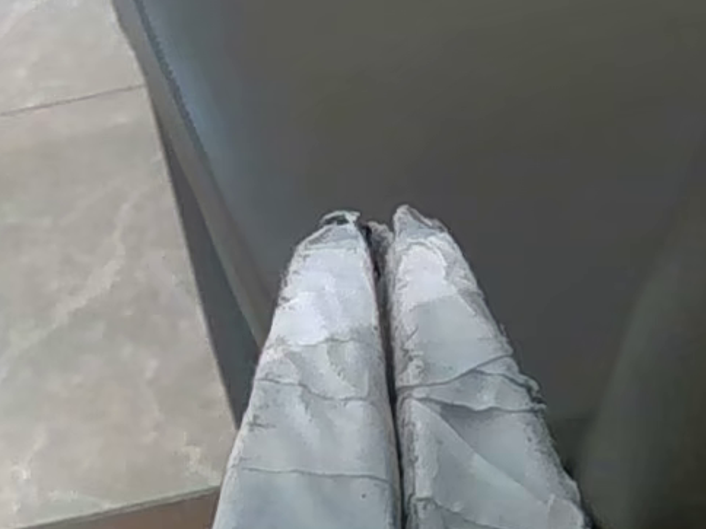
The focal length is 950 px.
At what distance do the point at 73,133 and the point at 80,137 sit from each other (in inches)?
0.41

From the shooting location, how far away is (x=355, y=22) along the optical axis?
333mm

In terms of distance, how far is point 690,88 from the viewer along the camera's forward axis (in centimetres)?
30.0

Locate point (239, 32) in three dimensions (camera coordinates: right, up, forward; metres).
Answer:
(-0.040, 0.081, 0.332)

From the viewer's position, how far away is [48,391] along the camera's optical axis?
0.829 m

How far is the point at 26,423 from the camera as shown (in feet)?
2.665

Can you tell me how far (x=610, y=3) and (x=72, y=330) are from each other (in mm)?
652

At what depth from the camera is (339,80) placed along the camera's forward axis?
1.015ft

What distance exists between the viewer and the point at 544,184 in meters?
0.273

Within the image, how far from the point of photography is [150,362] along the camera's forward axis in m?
0.844

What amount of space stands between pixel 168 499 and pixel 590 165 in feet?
1.939

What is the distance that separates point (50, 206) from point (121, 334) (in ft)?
0.574

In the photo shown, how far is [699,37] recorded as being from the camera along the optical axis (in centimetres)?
31.7

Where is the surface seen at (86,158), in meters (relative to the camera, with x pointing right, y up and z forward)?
(-0.278, 0.111, 0.972)

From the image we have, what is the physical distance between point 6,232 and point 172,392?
25.5 centimetres

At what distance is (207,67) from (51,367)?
0.592 m

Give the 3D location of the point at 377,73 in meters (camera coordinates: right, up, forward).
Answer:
(0.008, 0.062, 0.312)

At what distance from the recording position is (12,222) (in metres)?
0.929
